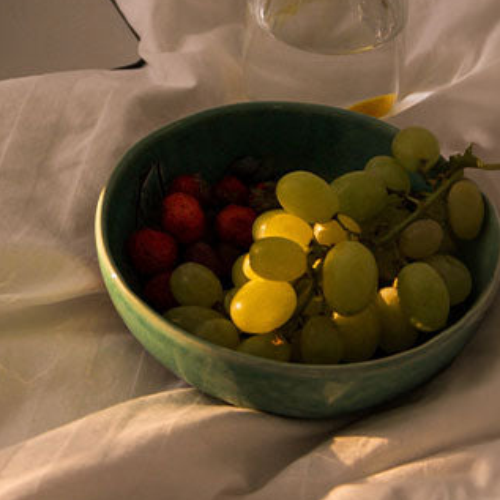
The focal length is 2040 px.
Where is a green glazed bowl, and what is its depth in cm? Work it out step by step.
Location: (286, 150)
Edge pixels: (131, 147), (431, 377)
Span in the image = sqrt((431 - 131)^2 + (377 - 147)^2) = 378 px
Actual span ≈ 16.3 cm
Depth = focal length * actual span / span in the image = 2040 * 16.3 / 378 = 88.0 cm
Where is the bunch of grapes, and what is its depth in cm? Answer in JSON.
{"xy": [319, 256], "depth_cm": 85.1}
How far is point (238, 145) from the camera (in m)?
0.932
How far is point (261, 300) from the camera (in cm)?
82.9
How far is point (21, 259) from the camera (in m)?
0.901
